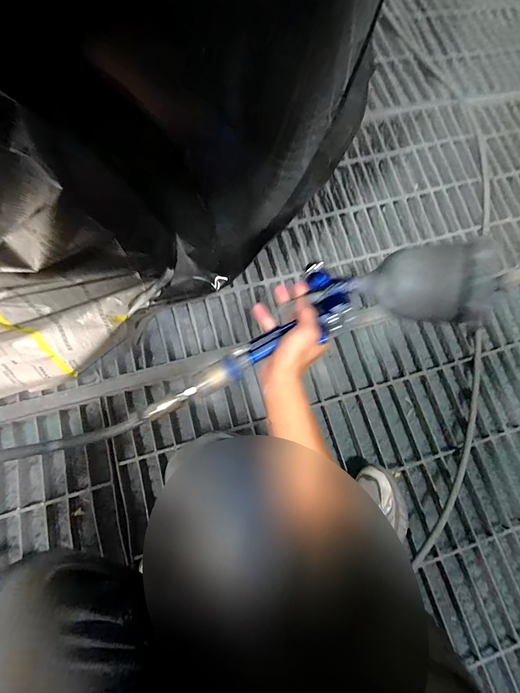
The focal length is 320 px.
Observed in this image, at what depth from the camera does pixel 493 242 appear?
2.732ft

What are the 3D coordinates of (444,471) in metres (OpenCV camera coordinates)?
(0.411, 0.278, 0.715)

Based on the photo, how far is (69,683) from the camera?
0.923 feet

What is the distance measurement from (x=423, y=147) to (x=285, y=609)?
1.075 meters

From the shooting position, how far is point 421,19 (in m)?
1.019

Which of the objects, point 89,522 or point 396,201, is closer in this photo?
point 89,522

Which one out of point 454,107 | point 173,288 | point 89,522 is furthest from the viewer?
point 454,107

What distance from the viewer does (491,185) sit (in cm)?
86.9

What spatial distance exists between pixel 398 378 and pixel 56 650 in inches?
28.97

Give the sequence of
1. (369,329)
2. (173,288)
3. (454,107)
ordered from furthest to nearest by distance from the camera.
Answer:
(454,107) > (369,329) > (173,288)

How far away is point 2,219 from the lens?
12.55 inches

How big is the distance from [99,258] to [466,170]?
3.183ft

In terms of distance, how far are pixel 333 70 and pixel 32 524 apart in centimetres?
93.2

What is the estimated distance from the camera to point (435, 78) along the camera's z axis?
0.961 metres

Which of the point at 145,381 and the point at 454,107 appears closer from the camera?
the point at 145,381

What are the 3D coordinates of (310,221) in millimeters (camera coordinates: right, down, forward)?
(131, -327, 838)

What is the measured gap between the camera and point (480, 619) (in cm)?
64.8

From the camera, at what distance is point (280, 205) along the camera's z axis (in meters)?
0.548

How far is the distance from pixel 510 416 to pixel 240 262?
0.728 metres

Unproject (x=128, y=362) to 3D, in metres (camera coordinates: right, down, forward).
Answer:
(-0.305, 0.036, 0.747)

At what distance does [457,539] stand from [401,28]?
1444mm

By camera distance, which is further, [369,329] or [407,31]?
[407,31]

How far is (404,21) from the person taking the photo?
1.010 meters
